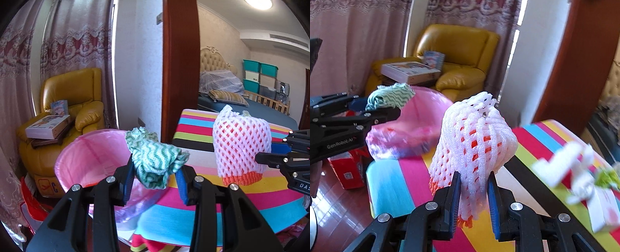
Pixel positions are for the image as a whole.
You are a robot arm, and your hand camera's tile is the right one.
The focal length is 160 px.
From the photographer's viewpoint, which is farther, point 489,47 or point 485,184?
point 489,47

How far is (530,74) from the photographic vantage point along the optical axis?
132.8 cm

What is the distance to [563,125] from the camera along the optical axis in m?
0.640

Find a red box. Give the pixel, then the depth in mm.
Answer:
(348, 170), 712 mm

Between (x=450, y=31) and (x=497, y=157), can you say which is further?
(x=450, y=31)

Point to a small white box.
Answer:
(603, 209)

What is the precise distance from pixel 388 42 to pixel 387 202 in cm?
153.7

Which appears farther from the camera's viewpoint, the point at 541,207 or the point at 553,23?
the point at 553,23

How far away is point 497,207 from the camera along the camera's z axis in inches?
2.81

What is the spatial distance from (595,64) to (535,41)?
2.881ft

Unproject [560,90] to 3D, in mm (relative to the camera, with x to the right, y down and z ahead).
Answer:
(414, -164, 579)

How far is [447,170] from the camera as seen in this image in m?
0.127

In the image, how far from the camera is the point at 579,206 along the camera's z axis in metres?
0.205

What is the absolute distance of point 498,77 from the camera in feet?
5.325

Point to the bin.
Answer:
(411, 128)

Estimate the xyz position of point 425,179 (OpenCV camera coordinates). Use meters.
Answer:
(-0.062, 0.082, 0.229)

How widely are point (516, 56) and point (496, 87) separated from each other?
444 mm

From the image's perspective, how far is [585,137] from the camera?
4.380 feet

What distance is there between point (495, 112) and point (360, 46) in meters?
1.366

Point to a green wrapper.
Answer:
(608, 176)

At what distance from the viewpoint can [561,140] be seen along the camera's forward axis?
1.294 ft
